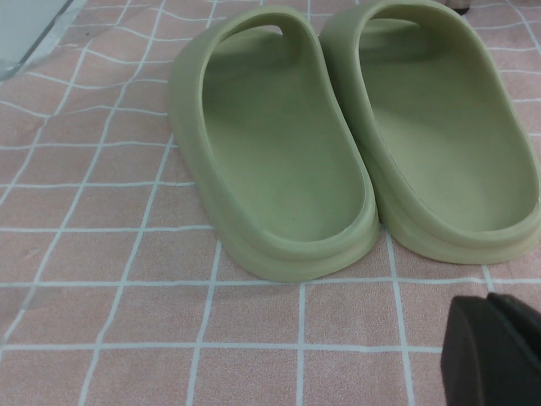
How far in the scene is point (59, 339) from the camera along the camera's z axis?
0.26 metres

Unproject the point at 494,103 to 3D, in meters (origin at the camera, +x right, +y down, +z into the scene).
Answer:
(0.135, -0.060, 0.305)

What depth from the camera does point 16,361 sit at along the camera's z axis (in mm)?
249

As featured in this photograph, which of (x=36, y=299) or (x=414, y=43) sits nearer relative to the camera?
(x=36, y=299)

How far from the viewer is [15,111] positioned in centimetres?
39.8

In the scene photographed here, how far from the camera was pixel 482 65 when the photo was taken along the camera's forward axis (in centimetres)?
31.2

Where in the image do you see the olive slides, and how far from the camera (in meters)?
(350, 140), 0.291 meters

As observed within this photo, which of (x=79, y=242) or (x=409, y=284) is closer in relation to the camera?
(x=409, y=284)

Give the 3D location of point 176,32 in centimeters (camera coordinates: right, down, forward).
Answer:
(-8.9, -16.1, 48.9)

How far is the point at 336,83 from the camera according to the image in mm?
320

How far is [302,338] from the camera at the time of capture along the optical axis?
0.24 m

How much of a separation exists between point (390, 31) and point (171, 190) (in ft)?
0.63

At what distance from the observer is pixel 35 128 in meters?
0.39

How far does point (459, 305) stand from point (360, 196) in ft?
0.54

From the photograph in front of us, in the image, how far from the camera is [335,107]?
303mm

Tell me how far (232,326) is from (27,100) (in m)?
0.27

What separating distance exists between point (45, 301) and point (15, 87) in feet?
0.71

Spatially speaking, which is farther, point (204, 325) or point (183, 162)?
point (183, 162)
